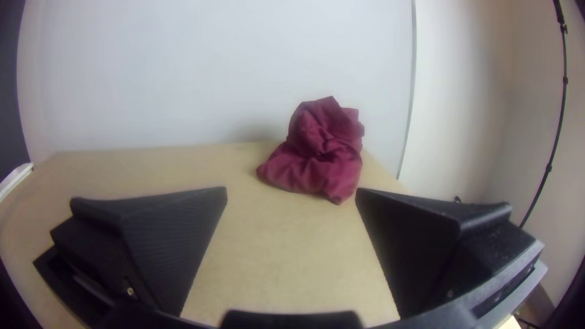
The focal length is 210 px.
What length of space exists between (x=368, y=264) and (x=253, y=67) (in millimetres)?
578

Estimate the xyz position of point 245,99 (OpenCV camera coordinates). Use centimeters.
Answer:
(-14.7, -12.7, 63.4)

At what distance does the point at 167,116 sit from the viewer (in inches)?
24.12

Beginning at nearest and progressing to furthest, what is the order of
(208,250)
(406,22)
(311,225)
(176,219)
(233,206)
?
(176,219) < (208,250) < (311,225) < (233,206) < (406,22)

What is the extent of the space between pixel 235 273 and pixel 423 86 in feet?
2.74

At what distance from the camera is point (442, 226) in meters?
0.05

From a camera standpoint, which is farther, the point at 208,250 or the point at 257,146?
the point at 257,146

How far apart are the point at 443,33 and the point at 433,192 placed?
0.79 m

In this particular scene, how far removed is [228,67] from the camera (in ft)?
1.94

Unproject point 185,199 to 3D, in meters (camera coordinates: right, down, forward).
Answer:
(-0.039, 0.022, 0.066)

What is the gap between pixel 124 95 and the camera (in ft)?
1.82

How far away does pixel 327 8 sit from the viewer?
1.825ft

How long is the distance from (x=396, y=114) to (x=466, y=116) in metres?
0.47

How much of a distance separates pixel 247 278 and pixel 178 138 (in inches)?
23.47

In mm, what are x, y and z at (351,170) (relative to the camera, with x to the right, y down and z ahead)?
(94, 50, 324)

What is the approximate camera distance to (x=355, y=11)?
567 millimetres

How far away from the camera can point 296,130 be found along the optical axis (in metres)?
0.40

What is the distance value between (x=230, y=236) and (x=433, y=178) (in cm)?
100.4

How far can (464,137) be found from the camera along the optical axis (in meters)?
0.81

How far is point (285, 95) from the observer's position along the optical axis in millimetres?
647

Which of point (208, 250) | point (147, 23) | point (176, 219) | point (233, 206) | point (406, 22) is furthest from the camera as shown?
point (406, 22)

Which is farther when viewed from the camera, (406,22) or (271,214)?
(406,22)
